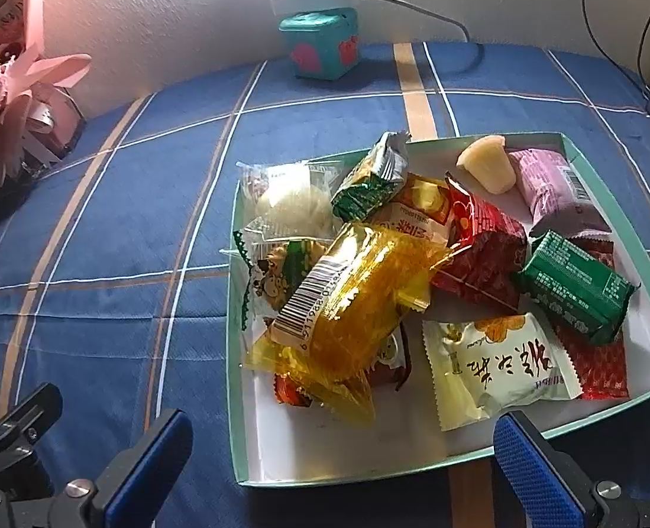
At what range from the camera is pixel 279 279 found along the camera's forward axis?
21.8cm

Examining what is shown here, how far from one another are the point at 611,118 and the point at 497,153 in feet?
0.792

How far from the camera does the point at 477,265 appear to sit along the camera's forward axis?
203 mm

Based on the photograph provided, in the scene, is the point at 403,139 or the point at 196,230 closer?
the point at 403,139

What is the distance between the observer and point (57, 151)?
492mm

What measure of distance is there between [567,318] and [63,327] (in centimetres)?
41.7

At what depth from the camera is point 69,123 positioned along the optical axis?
0.511 m

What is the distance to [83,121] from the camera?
0.555m

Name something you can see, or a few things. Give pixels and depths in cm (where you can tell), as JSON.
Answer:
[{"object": "teal-rimmed white tray", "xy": [361, 470]}, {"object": "teal box", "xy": [322, 42], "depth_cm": 37.4}, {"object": "green packet", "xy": [576, 287], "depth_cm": 17.7}, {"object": "yellow packet", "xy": [355, 302], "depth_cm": 16.1}, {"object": "red packet", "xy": [485, 246], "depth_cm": 20.1}]

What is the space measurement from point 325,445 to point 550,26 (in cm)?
62.4

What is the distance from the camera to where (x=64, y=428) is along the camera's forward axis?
22.6 centimetres

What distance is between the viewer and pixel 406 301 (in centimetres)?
17.6

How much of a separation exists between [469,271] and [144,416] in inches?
9.50

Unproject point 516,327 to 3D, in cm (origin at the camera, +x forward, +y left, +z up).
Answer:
(18.8, -11.0, -3.5)

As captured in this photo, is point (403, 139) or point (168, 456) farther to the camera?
point (403, 139)

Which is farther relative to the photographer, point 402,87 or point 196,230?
point 402,87

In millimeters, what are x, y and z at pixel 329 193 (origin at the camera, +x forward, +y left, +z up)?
(258, -3, 51)

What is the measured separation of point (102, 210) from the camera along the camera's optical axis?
1.215 feet
